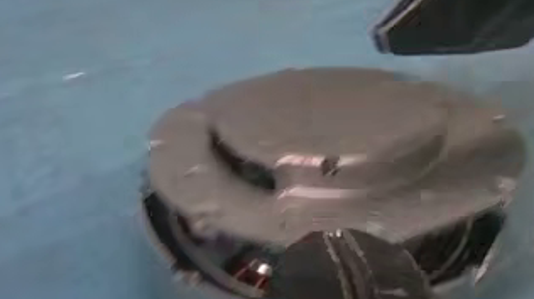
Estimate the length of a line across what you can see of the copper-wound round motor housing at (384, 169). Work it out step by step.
Physical size ≈ 9.1 cm
Endpoints: (151, 247), (511, 127)
Size in pixels = √((511 − 151)² + (247 − 127)²) = 379 px
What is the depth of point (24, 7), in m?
0.34
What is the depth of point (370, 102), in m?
0.16
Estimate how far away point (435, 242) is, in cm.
14.0
